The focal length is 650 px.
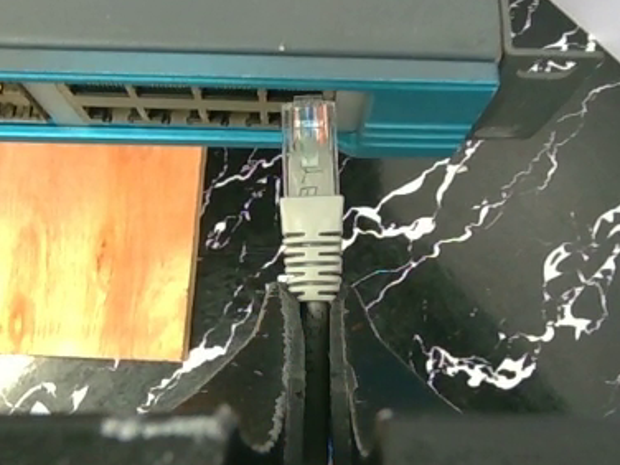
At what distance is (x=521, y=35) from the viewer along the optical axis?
1.467 feet

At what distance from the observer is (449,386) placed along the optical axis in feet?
1.303

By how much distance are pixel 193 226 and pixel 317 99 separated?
0.299 m

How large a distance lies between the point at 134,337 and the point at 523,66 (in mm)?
333

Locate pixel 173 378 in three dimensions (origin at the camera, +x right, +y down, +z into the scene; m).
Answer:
(-0.085, 0.092, 0.410)

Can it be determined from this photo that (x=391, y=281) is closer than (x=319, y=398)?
No

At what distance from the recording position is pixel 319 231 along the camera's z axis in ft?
0.416

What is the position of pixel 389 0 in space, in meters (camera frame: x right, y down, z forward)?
(0.016, -0.045, 0.124)

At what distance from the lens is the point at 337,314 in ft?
0.401

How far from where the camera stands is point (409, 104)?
13.2 centimetres

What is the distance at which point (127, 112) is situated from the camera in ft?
0.495

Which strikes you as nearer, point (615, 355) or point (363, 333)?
point (363, 333)

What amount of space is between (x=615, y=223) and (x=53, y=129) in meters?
0.366

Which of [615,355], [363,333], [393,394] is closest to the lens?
[393,394]

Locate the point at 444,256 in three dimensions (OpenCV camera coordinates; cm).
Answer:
(8.7, 1.5, 41.6)

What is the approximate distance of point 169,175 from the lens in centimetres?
42.8

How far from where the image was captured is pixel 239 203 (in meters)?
0.433

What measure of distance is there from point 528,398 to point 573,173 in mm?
149

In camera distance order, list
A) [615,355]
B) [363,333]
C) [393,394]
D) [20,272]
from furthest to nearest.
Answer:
[20,272], [615,355], [363,333], [393,394]

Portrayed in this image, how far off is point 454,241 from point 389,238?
0.137 ft

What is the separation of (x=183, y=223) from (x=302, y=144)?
30.2 cm

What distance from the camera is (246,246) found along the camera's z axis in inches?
16.79
